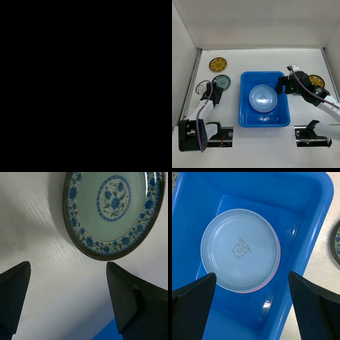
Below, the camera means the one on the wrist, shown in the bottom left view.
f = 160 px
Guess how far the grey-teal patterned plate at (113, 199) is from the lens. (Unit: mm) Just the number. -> 196
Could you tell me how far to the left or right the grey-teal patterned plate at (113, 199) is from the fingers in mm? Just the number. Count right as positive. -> 50
